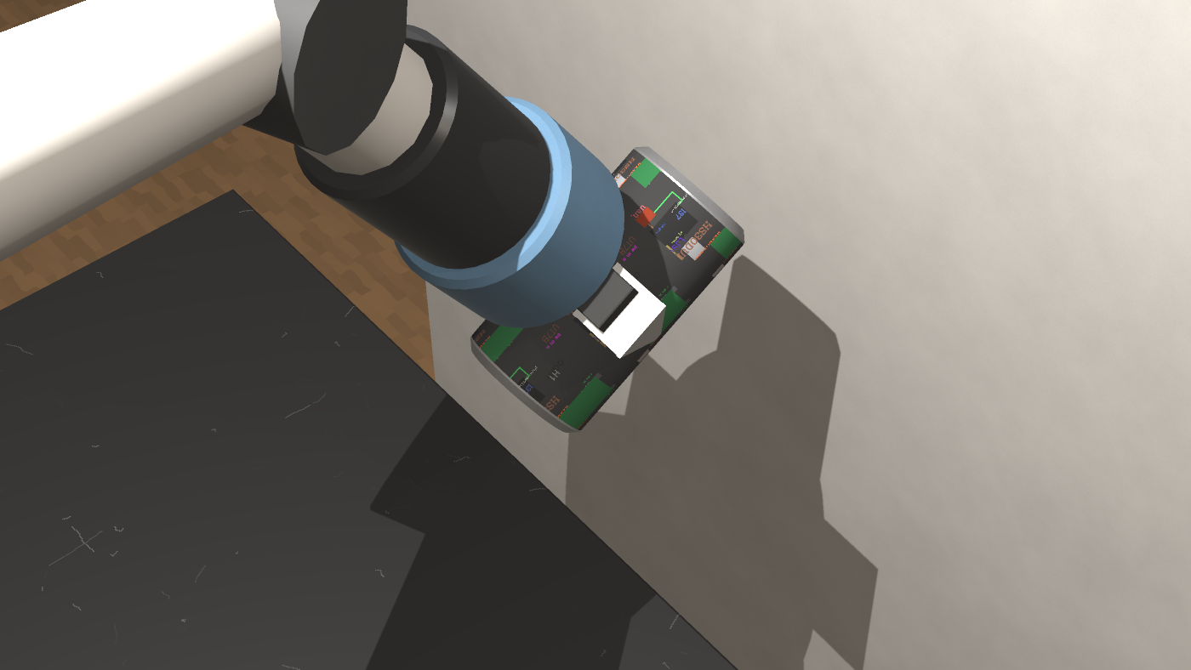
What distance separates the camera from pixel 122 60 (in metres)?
0.508

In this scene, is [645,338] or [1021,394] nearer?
[645,338]

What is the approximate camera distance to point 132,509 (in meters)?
0.994

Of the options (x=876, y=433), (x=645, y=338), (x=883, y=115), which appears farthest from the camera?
(x=876, y=433)

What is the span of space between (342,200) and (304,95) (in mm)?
91

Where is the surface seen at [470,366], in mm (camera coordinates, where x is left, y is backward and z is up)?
(90, -1375, -23)

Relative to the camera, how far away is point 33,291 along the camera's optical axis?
2168mm

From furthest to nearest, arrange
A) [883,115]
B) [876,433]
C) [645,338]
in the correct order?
1. [876,433]
2. [883,115]
3. [645,338]

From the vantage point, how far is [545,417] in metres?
0.841

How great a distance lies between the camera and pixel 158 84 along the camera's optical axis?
518mm

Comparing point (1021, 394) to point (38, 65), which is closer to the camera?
point (38, 65)

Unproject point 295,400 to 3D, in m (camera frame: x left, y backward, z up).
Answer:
(0.165, -1.045, -0.036)

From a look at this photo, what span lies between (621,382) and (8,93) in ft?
1.414

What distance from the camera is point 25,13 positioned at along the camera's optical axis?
2.517 m

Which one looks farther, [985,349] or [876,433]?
[876,433]

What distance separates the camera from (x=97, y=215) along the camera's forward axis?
7.390ft

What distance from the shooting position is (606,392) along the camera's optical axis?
851mm

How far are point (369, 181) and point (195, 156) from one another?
67.10 inches

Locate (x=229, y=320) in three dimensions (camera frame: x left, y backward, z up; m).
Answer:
(0.210, -1.087, 0.009)

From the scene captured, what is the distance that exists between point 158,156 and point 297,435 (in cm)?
51.3

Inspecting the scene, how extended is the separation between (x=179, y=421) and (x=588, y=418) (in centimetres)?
28.7

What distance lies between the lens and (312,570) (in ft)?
3.175

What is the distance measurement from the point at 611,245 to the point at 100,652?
355 mm
